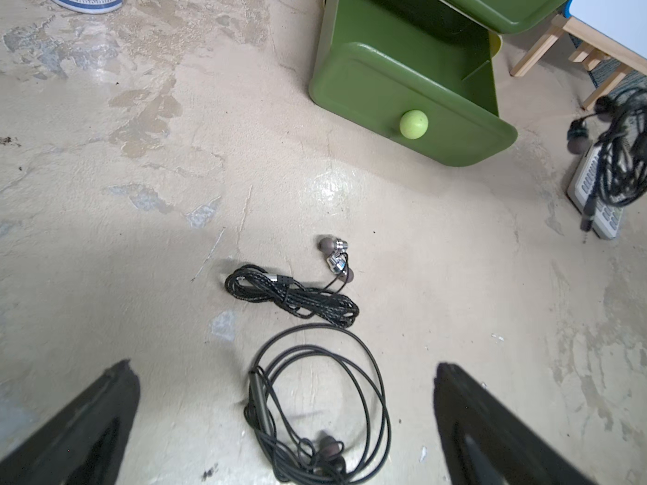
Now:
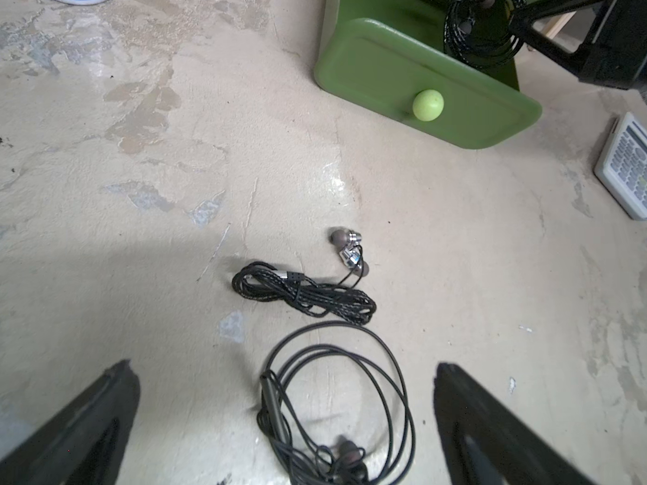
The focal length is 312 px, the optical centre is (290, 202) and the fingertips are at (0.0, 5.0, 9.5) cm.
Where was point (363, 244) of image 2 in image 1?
[349, 251]
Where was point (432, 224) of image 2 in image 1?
[414, 236]
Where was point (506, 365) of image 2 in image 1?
[478, 371]
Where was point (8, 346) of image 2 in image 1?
[10, 336]
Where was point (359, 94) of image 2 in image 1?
[350, 111]
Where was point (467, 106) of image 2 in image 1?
[450, 127]
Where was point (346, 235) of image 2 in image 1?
[333, 242]
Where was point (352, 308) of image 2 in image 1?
[336, 312]
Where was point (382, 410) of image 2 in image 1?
[361, 409]
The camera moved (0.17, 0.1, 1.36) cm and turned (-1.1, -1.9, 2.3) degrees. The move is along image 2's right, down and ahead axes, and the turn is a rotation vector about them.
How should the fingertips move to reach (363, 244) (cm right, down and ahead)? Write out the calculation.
Match in image 1: (349, 251)
Lens distortion: small
Without the rotation = (349, 251) rotated by (1.1, 1.9, -2.3) degrees = (361, 243)
Parallax in x = 361 − 363 = -2 px, too small to triangulate
Depth ≈ 23.6 cm
Right of the camera ≈ 5.6 cm
Down from the camera ≈ 2.9 cm
Offset = (right, down, depth) − fingertips = (5.6, 2.9, 23.6) − (0.0, 5.0, 9.5) = (5.6, -2.1, 14.1) cm
Between the fingers? no
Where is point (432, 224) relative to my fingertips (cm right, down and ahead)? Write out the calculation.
Match in image 1: (414, 236)
Lens distortion: small
Without the rotation = (414, 236) rotated by (1.1, 1.9, -2.3) degrees = (427, 225)
Parallax in x = 427 − 432 = -5 px, too small to triangulate
Depth ≈ 26.6 cm
Right of the camera ≈ 12.2 cm
Down from the camera ≈ 1.7 cm
Offset = (right, down, depth) − fingertips = (12.2, 1.7, 26.6) − (0.0, 5.0, 9.5) = (12.2, -3.3, 17.1) cm
Between the fingers? no
